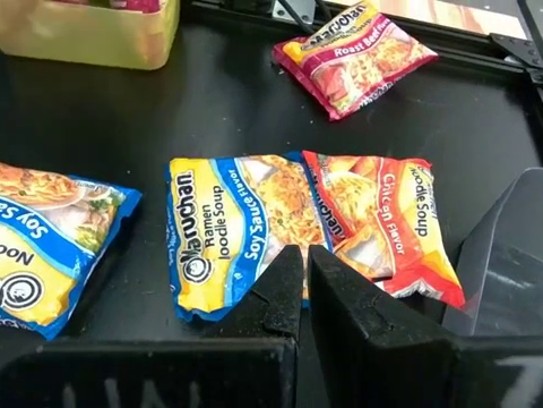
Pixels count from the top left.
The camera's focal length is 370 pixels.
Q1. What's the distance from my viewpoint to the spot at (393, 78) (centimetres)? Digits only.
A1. 40.1

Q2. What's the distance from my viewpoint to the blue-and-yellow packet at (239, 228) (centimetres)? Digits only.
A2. 26.7

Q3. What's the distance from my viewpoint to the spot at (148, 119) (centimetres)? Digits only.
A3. 35.2

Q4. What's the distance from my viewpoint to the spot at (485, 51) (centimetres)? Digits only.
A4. 48.4

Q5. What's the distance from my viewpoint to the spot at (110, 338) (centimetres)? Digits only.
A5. 24.1

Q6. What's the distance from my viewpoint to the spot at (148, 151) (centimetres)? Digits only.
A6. 33.1

